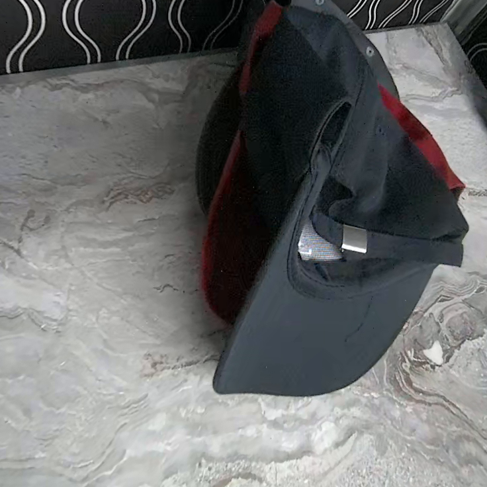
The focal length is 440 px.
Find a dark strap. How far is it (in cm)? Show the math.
Location: (384, 246)
Edges: (317, 231), (461, 261)
Size in pixels = √((461 − 317)² + (261 − 231)²) = 147 px
Actual size ≈ 10.5 cm
Distance = focal length × actual size ÷ size in pixels = 440 × 10.5 ÷ 147 = 31.4 cm
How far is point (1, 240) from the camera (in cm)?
26.6
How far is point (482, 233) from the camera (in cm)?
46.1
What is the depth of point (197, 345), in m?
0.296
